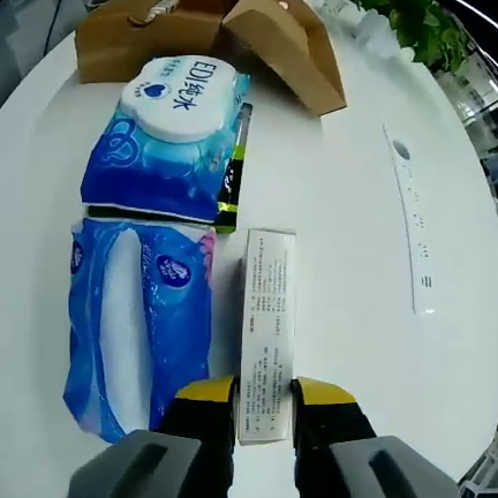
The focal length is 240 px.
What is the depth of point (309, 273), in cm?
20.7
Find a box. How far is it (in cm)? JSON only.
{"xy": [265, 401], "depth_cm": 10.3}
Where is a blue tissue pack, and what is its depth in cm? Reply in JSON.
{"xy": [140, 292], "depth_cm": 10.0}
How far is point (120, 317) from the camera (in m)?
0.09
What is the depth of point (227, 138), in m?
0.15
